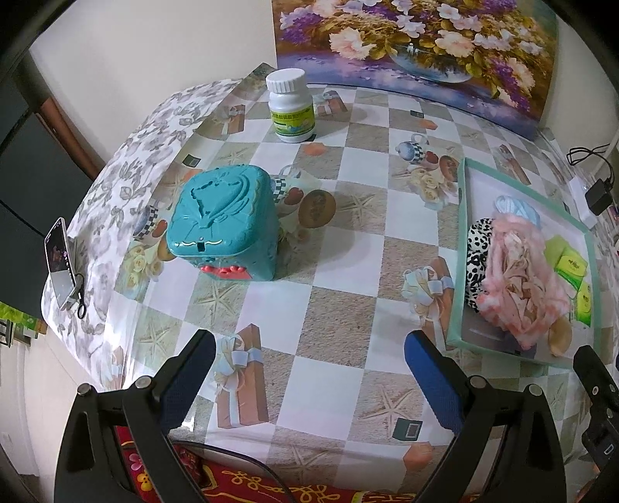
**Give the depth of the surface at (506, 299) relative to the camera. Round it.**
about 0.14 m

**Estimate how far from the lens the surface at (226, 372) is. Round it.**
about 0.20 m

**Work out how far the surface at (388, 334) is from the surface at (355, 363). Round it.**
about 0.04 m

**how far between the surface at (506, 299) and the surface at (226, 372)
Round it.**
about 0.25 m

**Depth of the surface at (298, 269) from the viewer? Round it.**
about 0.23 m

